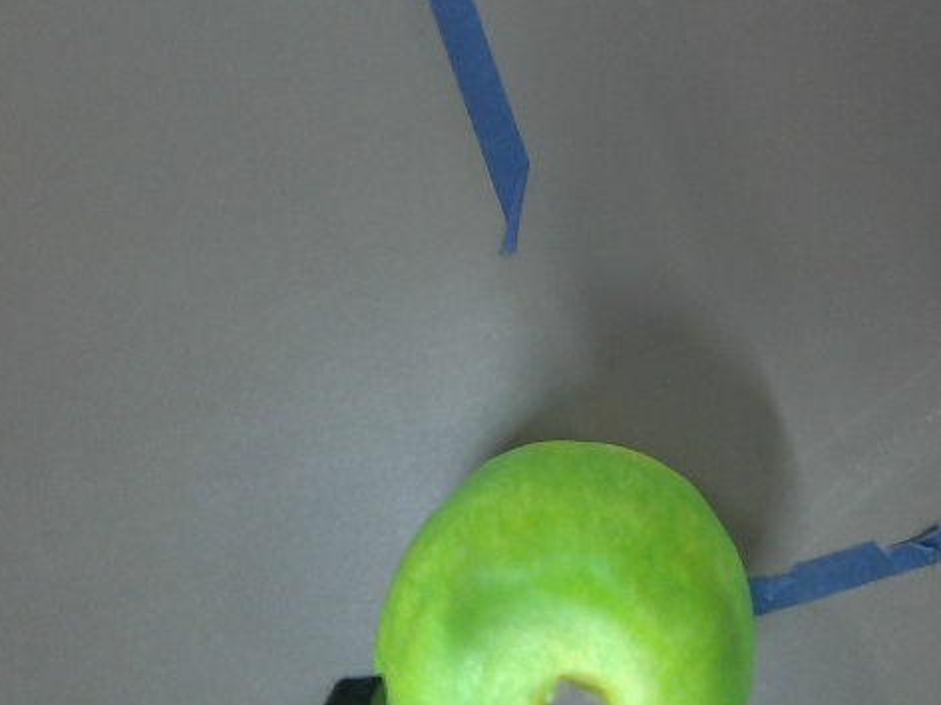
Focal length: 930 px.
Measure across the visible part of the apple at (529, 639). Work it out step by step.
True size ≈ 7.5 cm
Opposite edges: (376, 639), (752, 639)
Size in the image = 752 − 376 = 376 px
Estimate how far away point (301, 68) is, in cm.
22.0
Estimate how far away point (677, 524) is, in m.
0.180
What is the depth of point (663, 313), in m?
0.220
